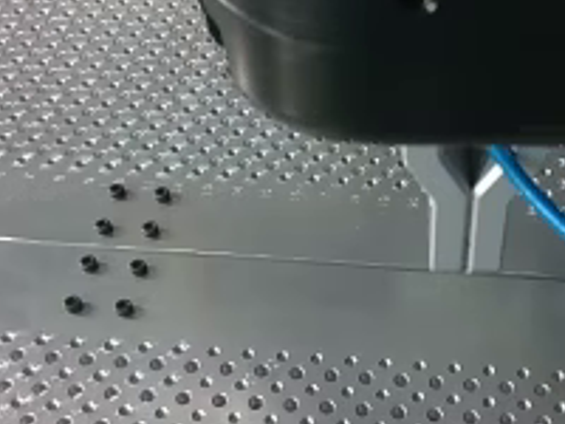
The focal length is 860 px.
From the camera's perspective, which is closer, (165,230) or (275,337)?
(275,337)

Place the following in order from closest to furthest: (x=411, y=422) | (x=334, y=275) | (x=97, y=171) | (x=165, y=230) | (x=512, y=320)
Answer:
(x=411, y=422)
(x=512, y=320)
(x=334, y=275)
(x=165, y=230)
(x=97, y=171)

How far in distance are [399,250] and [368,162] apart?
0.263 feet

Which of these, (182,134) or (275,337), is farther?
(182,134)

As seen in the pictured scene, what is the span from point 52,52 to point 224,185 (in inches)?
7.95

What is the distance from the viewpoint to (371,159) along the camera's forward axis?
1.965 ft

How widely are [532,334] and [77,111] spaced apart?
363 mm

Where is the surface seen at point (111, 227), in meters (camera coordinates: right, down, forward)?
(-0.109, 0.010, 0.575)

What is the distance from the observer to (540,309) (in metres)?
0.506

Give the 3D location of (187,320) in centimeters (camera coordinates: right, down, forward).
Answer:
(-5.5, 6.5, 52.5)

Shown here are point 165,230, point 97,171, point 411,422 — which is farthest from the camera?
point 97,171

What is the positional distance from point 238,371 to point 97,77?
28.4 centimetres

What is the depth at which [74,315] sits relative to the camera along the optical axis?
21.08 inches

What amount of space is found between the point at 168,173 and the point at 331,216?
0.119 m

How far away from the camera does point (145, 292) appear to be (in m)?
0.541

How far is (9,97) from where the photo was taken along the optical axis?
667 millimetres

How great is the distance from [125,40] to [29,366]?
0.290 metres

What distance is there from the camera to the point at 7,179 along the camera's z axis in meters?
0.612

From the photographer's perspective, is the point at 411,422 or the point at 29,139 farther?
the point at 29,139

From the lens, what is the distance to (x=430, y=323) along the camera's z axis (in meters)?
0.507

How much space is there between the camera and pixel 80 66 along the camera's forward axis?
26.93 inches

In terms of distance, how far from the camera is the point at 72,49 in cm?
69.8

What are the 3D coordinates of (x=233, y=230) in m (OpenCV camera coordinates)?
(-0.032, 0.012, 0.567)
